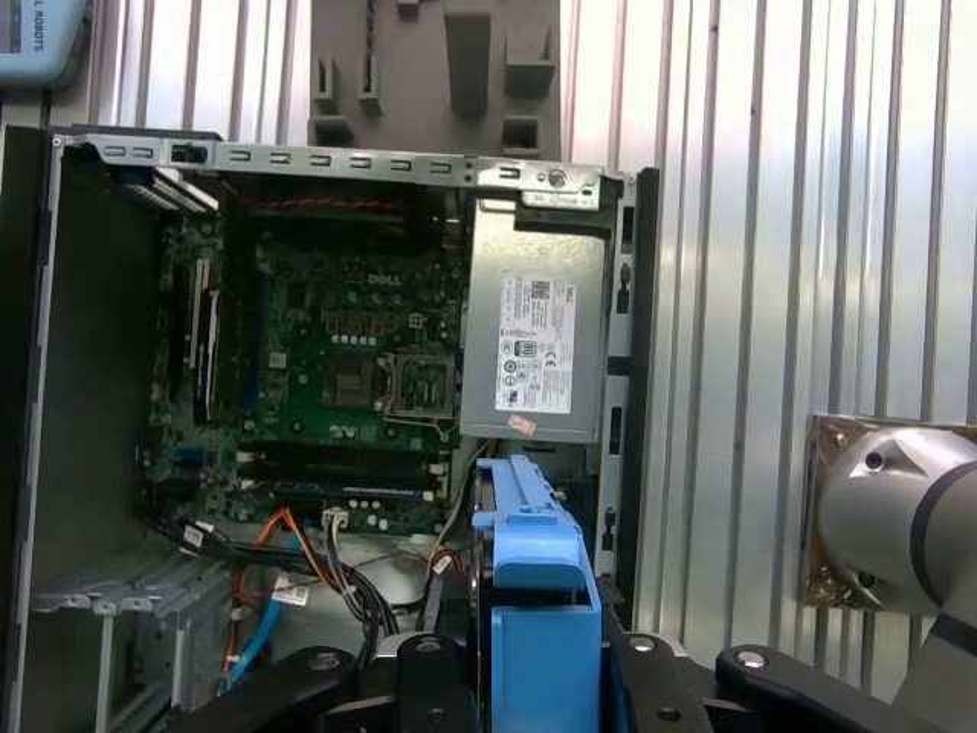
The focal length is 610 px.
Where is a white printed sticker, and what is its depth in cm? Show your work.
Location: (535, 382)
Opposite edges: (532, 412), (540, 276)
Size in pixels = √((540 − 532)² + (412 − 276)²) = 136 px
True size ≈ 7.7 cm
Distance = focal length × true size / size in pixels = 610 × 7.7 / 136 = 34.5 cm
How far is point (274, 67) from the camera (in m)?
0.51
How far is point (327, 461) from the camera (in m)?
0.48
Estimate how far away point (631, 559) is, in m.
0.33
